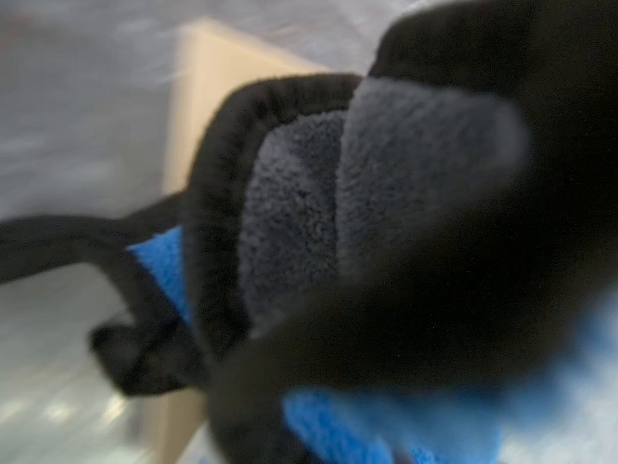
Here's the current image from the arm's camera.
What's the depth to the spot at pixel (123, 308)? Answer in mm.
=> Estimated at 85 mm.
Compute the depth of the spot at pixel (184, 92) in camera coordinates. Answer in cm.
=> Around 8.5 cm.
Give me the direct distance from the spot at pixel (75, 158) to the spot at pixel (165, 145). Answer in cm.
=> Just about 2.2 cm.
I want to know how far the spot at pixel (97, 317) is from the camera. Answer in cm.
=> Roughly 8.3 cm.
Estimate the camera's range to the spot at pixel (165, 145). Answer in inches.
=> The spot at pixel (165, 145) sits about 3.3 in away.
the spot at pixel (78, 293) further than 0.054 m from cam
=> Yes
